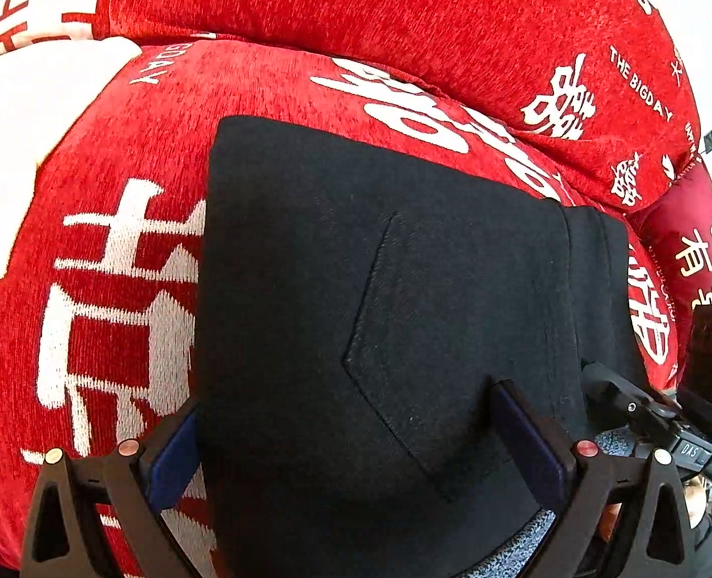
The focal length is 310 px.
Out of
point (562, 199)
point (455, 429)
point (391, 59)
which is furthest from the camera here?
point (562, 199)

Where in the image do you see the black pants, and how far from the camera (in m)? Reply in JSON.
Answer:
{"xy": [404, 300], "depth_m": 0.105}

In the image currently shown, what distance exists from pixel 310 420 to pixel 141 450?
52mm

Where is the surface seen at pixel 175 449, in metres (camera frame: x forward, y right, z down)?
(0.068, -0.051, 0.045)

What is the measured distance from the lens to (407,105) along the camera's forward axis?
11.98 inches

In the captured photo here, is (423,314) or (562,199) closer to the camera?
(423,314)

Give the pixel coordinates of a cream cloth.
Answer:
(10, 149)

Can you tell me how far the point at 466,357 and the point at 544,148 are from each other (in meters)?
0.55

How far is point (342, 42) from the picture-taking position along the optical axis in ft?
0.99

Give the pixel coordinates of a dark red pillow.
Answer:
(697, 249)

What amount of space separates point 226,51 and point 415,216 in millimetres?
318

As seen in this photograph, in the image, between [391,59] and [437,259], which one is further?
[391,59]

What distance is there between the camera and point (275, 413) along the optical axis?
86 millimetres

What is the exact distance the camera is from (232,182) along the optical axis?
0.10m

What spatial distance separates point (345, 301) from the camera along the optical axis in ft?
0.32

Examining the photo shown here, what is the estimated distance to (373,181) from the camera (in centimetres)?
11.2

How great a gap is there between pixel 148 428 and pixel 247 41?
1.370 feet

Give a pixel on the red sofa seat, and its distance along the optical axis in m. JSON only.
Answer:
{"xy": [116, 174], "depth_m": 0.130}

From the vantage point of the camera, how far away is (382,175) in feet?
0.38

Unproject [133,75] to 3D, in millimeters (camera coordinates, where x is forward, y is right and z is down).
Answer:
(185, -211, -202)

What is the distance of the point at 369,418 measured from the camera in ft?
0.30
